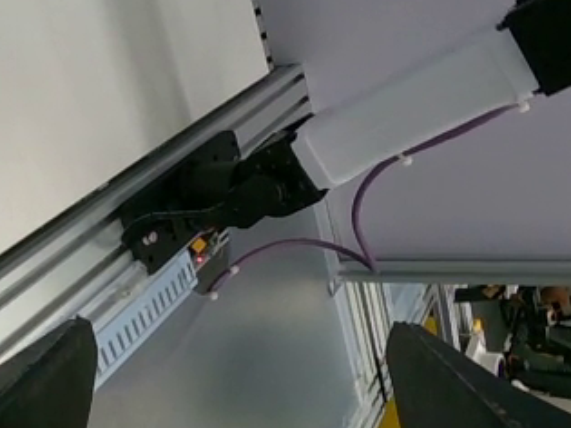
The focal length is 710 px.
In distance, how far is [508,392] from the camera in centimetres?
10.0

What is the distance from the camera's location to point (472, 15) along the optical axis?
80.2 cm

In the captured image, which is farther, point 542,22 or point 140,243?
point 140,243

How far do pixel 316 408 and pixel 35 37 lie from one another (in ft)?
1.969

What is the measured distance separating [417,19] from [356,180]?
232mm

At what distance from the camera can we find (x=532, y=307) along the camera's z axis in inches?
54.13

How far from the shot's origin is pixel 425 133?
53.2 cm

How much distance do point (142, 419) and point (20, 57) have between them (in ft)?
1.047

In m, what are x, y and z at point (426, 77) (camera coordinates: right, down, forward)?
(0.101, -0.098, 0.516)

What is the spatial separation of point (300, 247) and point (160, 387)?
12.46 inches

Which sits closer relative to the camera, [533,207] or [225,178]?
[225,178]

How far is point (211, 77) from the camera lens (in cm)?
73.4

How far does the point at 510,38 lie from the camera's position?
0.481 m

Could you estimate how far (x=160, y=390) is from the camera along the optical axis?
632mm

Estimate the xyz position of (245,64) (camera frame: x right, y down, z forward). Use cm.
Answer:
(-4.6, -16.8, 79.7)

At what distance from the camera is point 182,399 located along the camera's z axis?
0.663 m

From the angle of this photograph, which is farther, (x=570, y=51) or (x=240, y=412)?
(x=240, y=412)

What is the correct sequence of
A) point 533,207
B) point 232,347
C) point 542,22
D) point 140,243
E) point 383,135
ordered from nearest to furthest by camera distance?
point 542,22, point 383,135, point 140,243, point 232,347, point 533,207

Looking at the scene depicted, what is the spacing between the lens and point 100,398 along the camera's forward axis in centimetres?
56.3

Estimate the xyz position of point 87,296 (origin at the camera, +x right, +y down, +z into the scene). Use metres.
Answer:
(-0.157, 0.066, 0.554)

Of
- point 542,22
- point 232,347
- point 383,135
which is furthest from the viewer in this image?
point 232,347

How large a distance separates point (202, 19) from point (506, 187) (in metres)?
0.431

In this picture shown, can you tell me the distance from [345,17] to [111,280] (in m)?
0.460
